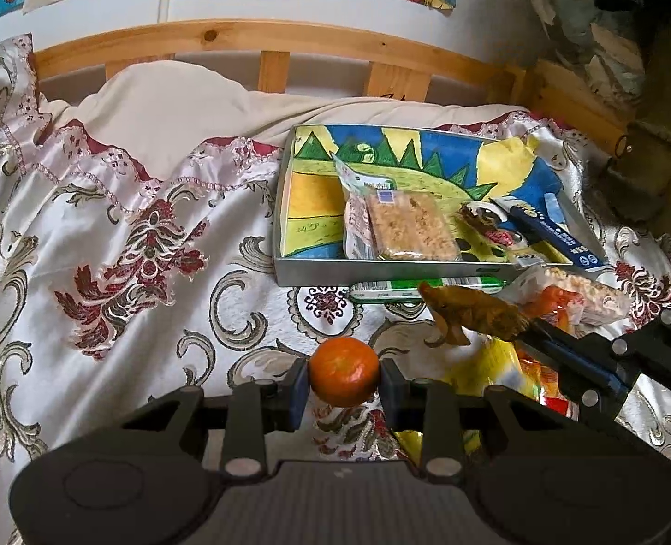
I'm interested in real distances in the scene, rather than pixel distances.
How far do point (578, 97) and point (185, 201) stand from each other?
0.701 m

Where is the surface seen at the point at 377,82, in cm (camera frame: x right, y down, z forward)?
(7.2, -33.7, 53.5)

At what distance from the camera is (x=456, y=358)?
219 mm

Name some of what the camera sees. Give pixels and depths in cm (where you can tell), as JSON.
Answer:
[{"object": "silver tray", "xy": [282, 223]}, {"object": "yellow bag", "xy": [494, 366], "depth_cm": 20.1}, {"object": "blue packet", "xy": [565, 239], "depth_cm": 30.6}, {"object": "brown snack packet", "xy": [475, 311], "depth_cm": 16.4}, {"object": "cereal bar packet", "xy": [408, 228], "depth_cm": 31.6}, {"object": "puffed-rice packet", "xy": [588, 293], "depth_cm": 25.4}]

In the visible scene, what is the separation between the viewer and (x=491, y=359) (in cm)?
20.4

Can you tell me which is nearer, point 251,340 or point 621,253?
point 251,340

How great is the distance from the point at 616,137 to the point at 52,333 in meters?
0.766

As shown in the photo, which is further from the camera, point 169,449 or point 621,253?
point 621,253

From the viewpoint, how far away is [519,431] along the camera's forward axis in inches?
2.54

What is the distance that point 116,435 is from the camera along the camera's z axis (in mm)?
62

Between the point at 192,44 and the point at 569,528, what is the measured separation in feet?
1.988

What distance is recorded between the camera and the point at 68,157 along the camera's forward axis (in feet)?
0.917

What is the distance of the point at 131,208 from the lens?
1.075 ft

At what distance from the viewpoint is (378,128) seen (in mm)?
438

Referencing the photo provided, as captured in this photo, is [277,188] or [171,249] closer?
[171,249]

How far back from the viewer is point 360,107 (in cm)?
47.7

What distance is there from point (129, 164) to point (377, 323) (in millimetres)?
337

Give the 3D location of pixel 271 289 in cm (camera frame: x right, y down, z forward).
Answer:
(-5.3, 1.4, 28.4)
